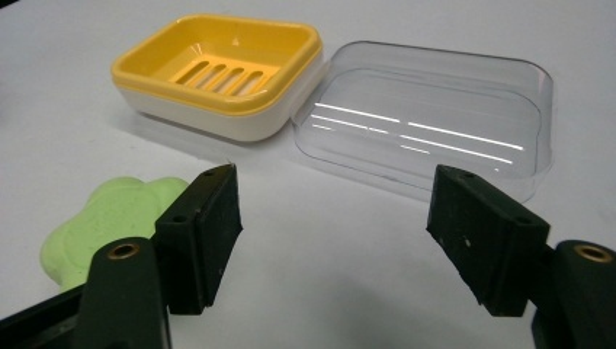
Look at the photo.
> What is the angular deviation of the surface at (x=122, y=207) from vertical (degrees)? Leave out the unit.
88
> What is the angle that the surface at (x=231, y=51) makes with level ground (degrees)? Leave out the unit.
51
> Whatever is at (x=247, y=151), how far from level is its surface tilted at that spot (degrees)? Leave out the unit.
0
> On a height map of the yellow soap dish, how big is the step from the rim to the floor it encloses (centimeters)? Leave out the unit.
2.9
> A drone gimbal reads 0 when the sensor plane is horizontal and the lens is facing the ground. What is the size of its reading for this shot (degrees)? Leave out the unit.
41
